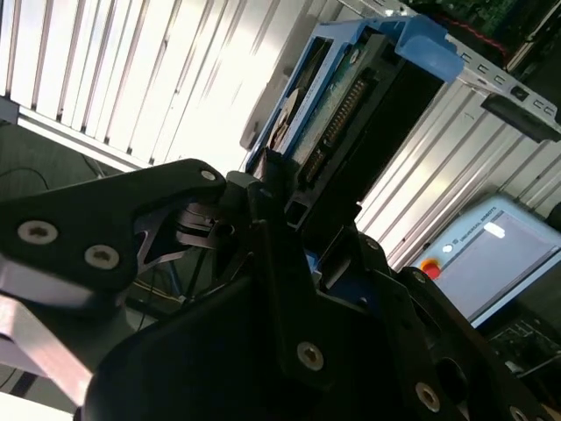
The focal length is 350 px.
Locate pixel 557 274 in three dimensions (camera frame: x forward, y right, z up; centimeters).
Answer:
(175.1, 142.3, -33.2)

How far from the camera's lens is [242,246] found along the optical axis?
102mm

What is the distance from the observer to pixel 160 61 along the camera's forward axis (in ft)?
1.695

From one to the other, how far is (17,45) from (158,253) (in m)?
0.597

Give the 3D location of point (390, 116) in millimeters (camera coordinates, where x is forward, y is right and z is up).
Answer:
(113, 37, 30)

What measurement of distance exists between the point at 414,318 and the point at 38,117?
0.663 meters

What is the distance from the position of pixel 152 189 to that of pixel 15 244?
35mm

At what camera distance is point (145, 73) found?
525mm

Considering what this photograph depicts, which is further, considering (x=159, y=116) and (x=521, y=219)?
(x=521, y=219)

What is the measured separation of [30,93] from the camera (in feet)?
1.789

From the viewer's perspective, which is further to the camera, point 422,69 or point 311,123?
point 311,123

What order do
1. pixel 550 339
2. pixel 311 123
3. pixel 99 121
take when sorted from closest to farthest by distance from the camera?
pixel 311 123 → pixel 99 121 → pixel 550 339

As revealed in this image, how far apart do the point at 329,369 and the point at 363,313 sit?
30 mm

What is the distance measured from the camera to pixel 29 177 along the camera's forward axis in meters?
1.544

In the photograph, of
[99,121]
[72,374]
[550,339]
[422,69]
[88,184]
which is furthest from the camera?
[550,339]

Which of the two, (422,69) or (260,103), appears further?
(260,103)

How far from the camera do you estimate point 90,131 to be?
57.5 centimetres

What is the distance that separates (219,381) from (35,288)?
0.037m

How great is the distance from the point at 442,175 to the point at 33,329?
0.629m

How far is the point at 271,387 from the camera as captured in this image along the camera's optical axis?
62mm

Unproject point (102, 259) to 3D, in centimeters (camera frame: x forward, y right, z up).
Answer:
(6.8, -3.5, -1.0)

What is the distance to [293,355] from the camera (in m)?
0.063

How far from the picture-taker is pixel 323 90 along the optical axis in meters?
0.157
